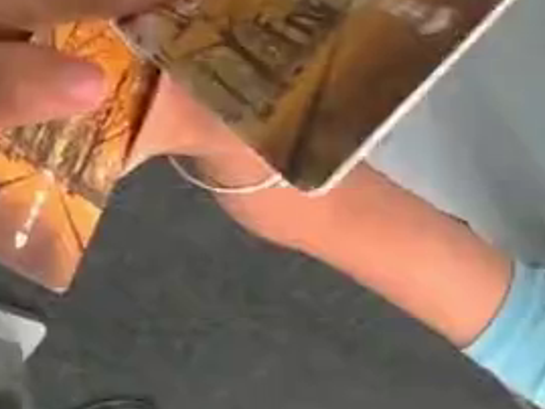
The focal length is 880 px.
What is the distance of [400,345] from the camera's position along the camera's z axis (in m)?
2.507

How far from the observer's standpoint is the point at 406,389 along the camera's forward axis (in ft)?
8.817

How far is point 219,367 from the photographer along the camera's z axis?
7.061ft

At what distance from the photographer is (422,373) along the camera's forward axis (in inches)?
104.82

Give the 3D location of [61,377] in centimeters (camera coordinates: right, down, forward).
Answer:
(-46.7, 38.4, 188.0)

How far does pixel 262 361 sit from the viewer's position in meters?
2.227

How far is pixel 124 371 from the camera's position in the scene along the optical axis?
1984 mm

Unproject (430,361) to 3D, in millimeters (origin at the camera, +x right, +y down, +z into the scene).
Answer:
(447, 461, 2643)

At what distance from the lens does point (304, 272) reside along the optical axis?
2102 millimetres

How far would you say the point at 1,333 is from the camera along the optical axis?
1631 mm

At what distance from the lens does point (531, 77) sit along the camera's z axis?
686 mm

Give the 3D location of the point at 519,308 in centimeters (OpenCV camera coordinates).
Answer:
(15.1, 6.6, 57.8)
